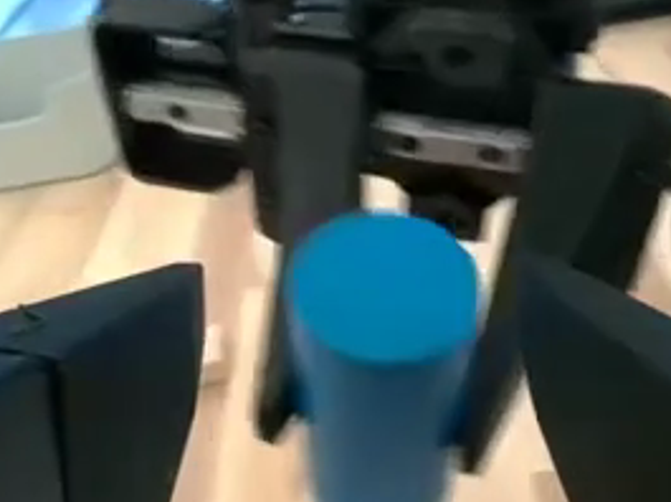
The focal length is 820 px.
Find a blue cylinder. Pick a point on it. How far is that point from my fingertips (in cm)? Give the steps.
Where the fingertips would meet: pixel (358, 300), depth ≈ 11.0 cm
Blue cylinder: pixel (383, 287), depth ≈ 12.4 cm
Ahead = object depth − fingertip depth = 12.4 − 11.0 = 1.4 cm
Right of the fingertips ≈ 0.5 cm
Down from the fingertips ≈ 0.1 cm
Straight-line distance = √(ahead² + right² + down²) = √(1.4² + 0.5² + 0.1²) = 1.5 cm
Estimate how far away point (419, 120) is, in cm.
19.7
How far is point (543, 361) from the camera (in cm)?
9.6
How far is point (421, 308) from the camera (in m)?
0.121
